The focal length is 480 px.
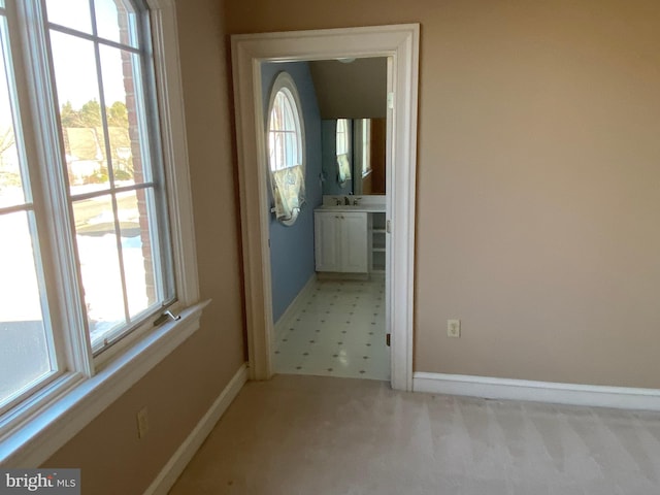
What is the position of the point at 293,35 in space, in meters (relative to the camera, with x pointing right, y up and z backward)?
(-0.19, 1.11, -2.51)

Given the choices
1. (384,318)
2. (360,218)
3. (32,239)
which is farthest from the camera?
(360,218)

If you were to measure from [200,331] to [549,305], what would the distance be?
1844 mm

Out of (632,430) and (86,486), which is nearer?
(86,486)

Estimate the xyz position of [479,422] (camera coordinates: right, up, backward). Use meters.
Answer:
(0.78, -0.92, -2.51)

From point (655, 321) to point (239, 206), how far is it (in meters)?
2.33

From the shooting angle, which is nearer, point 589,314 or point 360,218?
point 589,314

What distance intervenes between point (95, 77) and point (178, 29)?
582 millimetres

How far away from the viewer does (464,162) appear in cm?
251

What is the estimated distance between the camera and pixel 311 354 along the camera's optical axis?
3.37m

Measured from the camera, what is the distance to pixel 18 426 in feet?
4.31

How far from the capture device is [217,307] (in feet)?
8.41

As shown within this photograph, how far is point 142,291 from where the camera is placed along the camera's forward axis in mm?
1969

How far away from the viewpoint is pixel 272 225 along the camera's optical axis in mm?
3658

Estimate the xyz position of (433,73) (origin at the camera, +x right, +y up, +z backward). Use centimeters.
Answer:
(53, 89, -244)

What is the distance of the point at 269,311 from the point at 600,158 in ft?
6.60

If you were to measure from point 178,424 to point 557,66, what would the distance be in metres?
2.47

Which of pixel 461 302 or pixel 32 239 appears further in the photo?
pixel 461 302

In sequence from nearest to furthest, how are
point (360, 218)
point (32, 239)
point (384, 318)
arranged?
point (32, 239) → point (384, 318) → point (360, 218)

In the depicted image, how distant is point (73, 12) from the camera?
1561 mm

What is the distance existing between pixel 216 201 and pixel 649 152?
2179mm

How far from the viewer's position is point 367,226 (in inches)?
191

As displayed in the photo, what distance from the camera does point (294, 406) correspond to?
271 centimetres
